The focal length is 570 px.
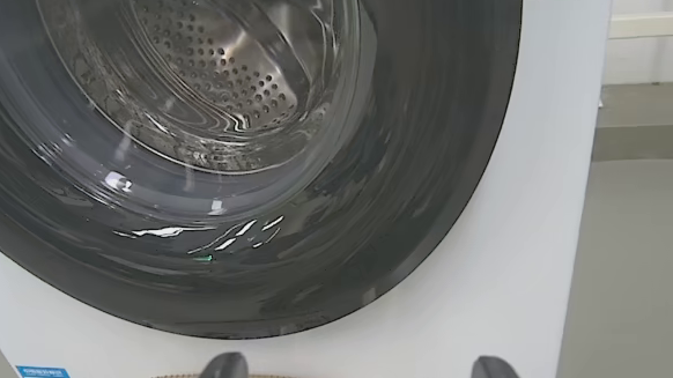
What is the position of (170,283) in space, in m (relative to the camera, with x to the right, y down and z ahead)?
(-0.133, 0.076, 0.455)

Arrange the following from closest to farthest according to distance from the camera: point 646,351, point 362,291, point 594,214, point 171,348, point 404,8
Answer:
point 404,8, point 362,291, point 171,348, point 646,351, point 594,214

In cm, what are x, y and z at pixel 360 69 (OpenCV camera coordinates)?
(1.6, -7.7, 39.4)

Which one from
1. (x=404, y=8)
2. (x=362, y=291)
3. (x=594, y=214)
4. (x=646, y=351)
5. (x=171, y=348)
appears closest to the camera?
(x=404, y=8)

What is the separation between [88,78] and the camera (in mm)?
467

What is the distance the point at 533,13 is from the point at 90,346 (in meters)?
0.485

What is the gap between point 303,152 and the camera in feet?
1.453

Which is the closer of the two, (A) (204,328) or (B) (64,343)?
(A) (204,328)

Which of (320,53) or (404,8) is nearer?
(404,8)

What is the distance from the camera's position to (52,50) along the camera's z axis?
0.453 metres

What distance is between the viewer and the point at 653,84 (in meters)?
1.264

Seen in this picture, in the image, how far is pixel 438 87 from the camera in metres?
0.344

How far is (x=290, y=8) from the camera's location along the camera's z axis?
418 mm

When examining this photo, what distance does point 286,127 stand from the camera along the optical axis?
460 millimetres

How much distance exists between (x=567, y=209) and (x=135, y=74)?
0.342 m

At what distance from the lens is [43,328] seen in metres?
0.554

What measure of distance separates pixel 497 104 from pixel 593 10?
82 mm

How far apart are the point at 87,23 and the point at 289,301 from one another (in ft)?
0.848

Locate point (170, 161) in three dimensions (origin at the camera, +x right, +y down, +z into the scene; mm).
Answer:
(-136, -22, 483)

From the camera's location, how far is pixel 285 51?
0.437 meters

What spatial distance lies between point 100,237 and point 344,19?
250 mm

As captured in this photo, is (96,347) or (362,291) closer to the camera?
(362,291)

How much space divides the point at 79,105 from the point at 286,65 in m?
0.170
